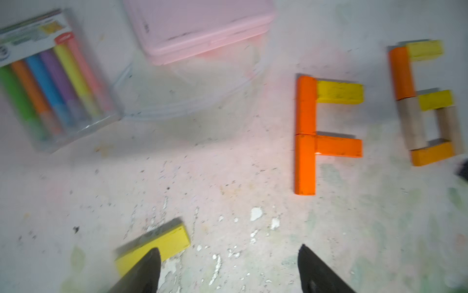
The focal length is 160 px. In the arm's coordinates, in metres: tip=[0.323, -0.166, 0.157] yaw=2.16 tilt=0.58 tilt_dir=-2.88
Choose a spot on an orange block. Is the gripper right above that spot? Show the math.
Orange block: at (330, 145)
Going straight down, the gripper lands at: (208, 202)
Gap right in the picture ≈ 0.196 m
Gap up in the picture ≈ 0.079 m
Picture right, in the arm's axes = (cos(yaw), sin(yaw)) = (cos(2.16), sin(2.16)) = (-0.556, 0.831)
Picture up, in the arm's axes = (-sin(yaw), cos(yaw)) = (-0.831, -0.556)
Move = gap right · picture right + gap up · picture up = 0.196 · (-0.556, 0.831) + 0.079 · (-0.831, -0.556) = (-0.175, 0.119) m
Target = tip + move = (0.323, -0.166) + (-0.175, 0.119) = (0.148, -0.047) m
Distance to move = √((-0.175)² + 0.119²) = 0.212 m
Lined up (within 0.02 m)? 0.212 ≥ 0.02, so no
